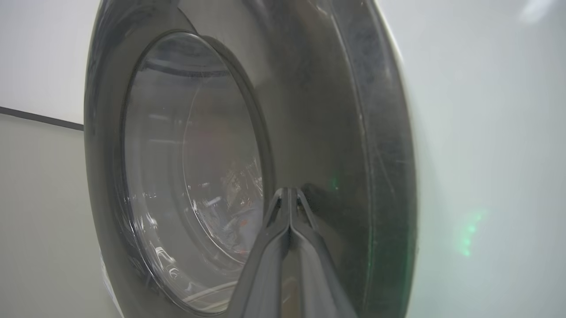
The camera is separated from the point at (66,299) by 45.7 centimeters.
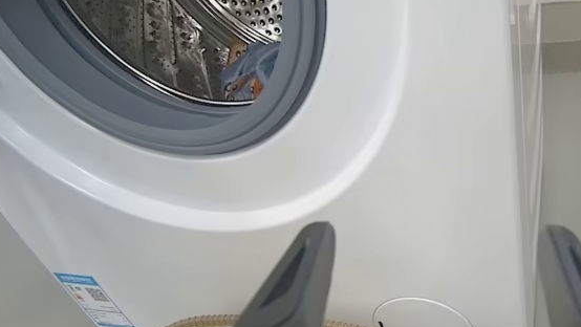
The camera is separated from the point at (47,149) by 56.9 centimeters.
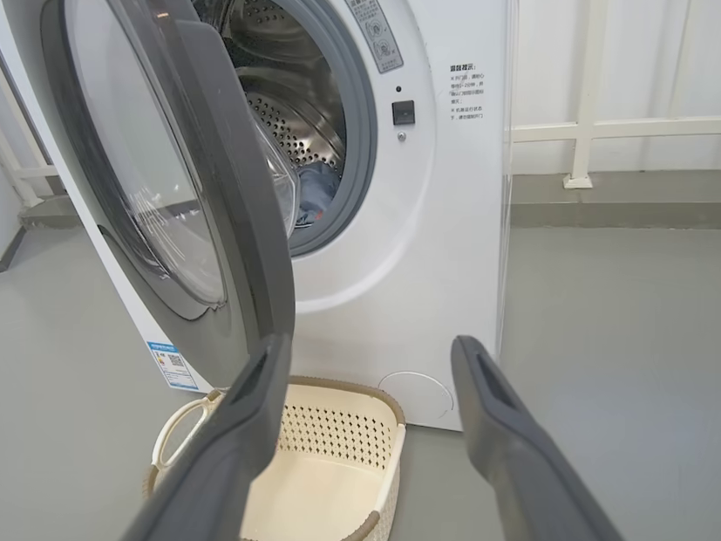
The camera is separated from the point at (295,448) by 60.8 centimeters.
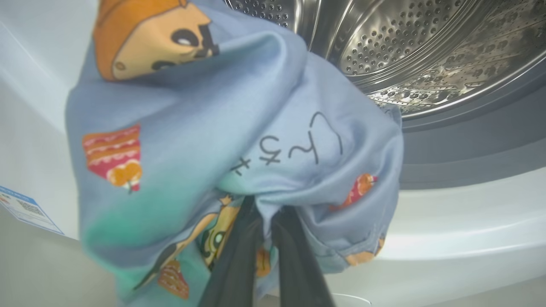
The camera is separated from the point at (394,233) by 17.3 centimeters.
